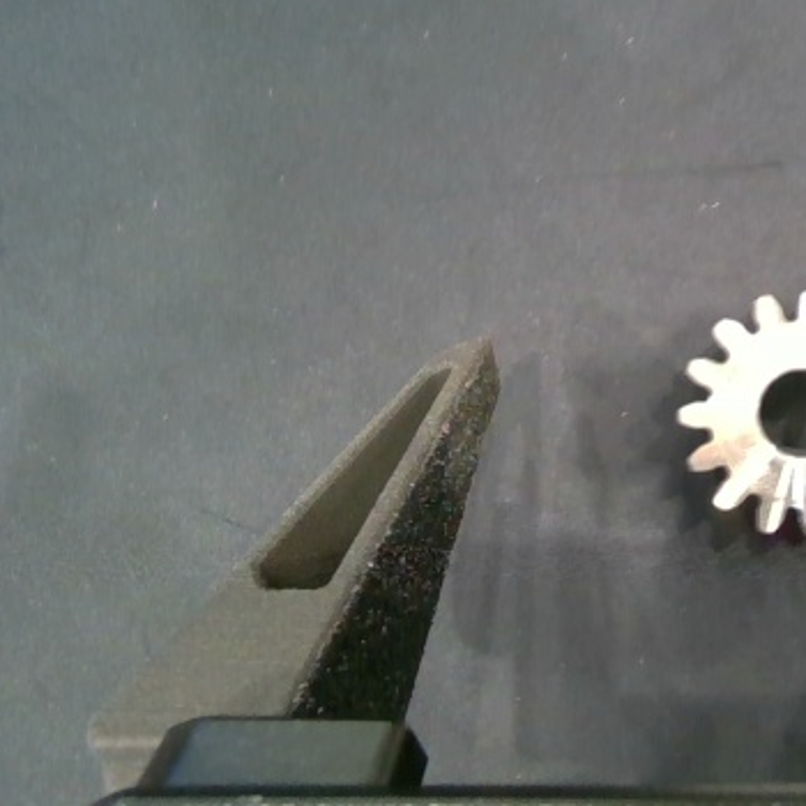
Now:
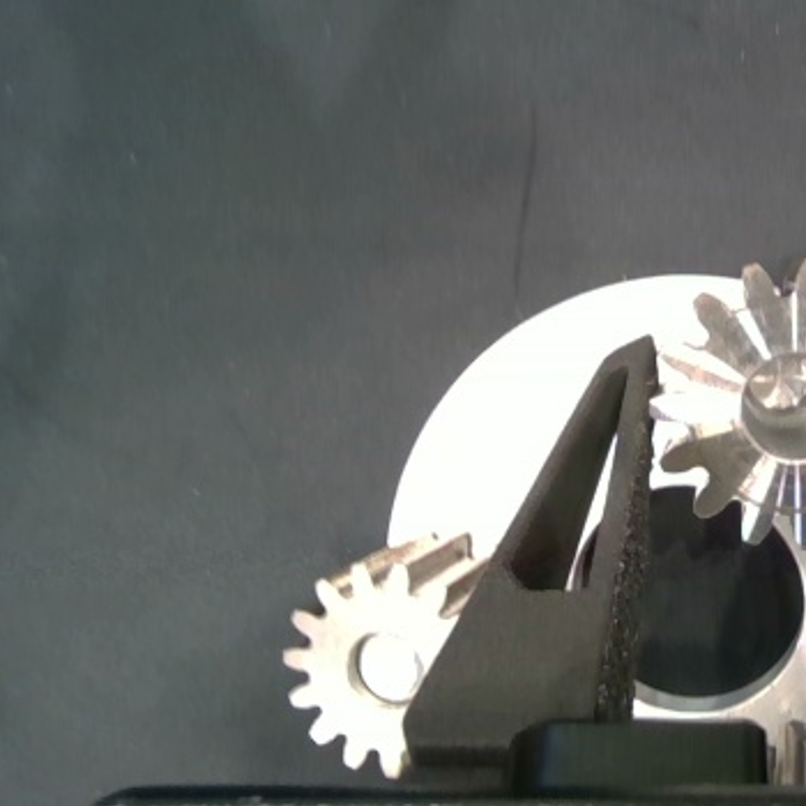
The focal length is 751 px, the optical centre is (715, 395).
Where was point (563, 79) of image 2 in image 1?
[181, 603]
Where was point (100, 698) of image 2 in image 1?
out of view
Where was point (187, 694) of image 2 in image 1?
out of view
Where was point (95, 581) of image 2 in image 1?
out of view
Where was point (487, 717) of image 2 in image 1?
on the gripper
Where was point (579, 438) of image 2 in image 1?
on the gripper
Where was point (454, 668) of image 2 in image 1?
on the gripper
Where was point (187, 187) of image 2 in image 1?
out of view
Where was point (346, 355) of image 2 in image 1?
out of view
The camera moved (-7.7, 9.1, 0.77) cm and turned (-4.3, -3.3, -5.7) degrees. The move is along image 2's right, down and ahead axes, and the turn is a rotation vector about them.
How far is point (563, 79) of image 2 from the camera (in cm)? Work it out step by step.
Match in image 1: (181, 603)
Lens distortion: small
Corrected for the turn = (181, 603) rotated by (4.3, 3.3, 5.7) degrees = (237, 488)
Shift in y = 488 - 79 = 409 px
Pixels from centre = 488 - 395 = 93 px
Depth = (focal length × move down - pixels from centre × move ahead) / shift = (751 × 9.1 - 93 × 0.77) / 409 = (6834.1 - 71.61) / 409 = 6762.49 / 409 = 16.5 cm
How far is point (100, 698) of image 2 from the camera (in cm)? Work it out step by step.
Match in image 1: out of view, so can't triangulate
Depth ≈ 18.8 cm
